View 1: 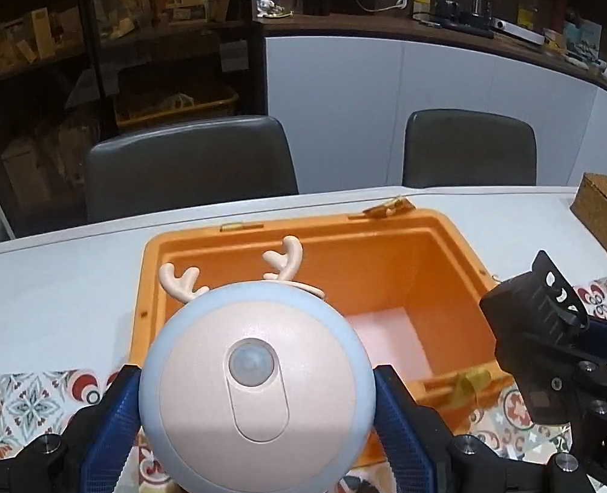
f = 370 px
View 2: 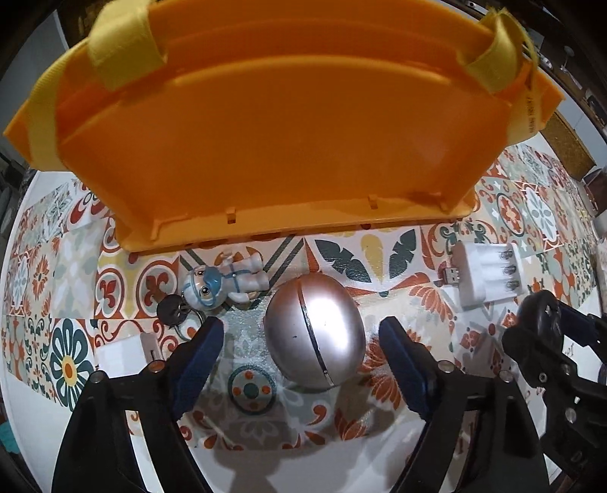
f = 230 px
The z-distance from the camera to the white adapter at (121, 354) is 105mm.
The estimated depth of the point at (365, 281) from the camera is 149mm.
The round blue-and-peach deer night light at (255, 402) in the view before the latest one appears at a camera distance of 88mm.
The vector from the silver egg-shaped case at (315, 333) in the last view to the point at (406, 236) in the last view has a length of 103mm.
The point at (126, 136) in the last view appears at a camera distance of 65mm.
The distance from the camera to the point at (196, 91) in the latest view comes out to 56mm.
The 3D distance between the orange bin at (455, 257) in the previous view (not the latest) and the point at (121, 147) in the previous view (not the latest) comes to 548mm.
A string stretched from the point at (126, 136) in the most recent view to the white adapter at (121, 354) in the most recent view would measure 125mm.
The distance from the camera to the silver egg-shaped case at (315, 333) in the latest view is 108mm.
